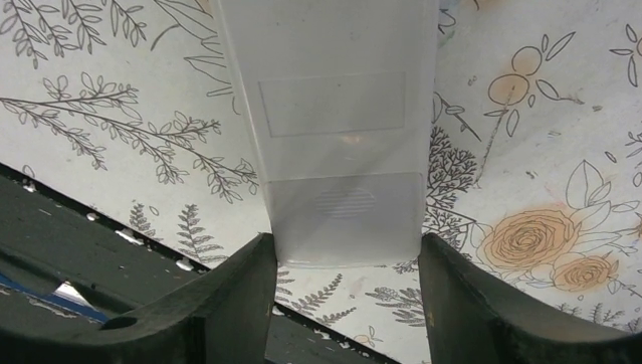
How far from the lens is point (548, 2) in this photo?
0.12 metres

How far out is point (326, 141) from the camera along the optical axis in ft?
0.39

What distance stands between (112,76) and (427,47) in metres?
0.09

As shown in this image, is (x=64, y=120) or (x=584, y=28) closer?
(x=584, y=28)

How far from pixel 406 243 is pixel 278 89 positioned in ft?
0.21

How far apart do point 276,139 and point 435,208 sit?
3.06 inches

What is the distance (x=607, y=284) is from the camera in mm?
200

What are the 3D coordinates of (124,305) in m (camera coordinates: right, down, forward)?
(-0.094, 0.059, 0.212)

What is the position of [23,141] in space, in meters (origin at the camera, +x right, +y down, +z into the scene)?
(-0.098, -0.013, 0.150)

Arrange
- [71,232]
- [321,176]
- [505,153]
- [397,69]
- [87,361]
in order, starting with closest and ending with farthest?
1. [87,361]
2. [397,69]
3. [321,176]
4. [505,153]
5. [71,232]

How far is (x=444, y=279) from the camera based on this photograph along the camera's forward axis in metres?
0.10

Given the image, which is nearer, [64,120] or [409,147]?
[409,147]

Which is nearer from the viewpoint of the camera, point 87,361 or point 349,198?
point 87,361

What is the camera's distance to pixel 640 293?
205 mm

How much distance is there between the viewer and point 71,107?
14.1 centimetres

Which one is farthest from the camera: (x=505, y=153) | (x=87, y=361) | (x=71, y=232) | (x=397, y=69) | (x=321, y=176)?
(x=71, y=232)

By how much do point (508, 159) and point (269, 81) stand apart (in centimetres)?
9.1

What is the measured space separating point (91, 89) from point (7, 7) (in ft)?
0.09

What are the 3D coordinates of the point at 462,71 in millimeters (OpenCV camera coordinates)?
(43, -33, 129)

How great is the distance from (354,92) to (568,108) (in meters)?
0.08

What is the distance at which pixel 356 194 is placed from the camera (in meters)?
0.13

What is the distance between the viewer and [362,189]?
5.07 inches

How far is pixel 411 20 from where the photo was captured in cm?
9.8
